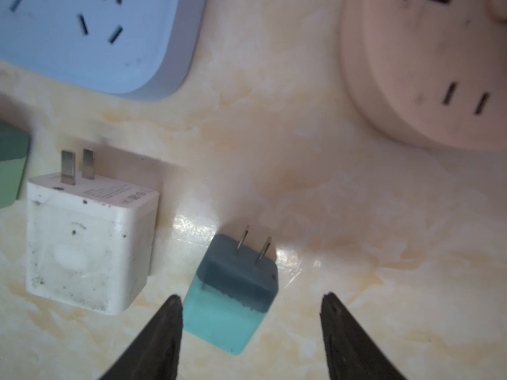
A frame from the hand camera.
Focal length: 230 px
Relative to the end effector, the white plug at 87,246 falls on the left.
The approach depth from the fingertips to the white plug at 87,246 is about 2 cm.
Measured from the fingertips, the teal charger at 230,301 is 2 cm away.
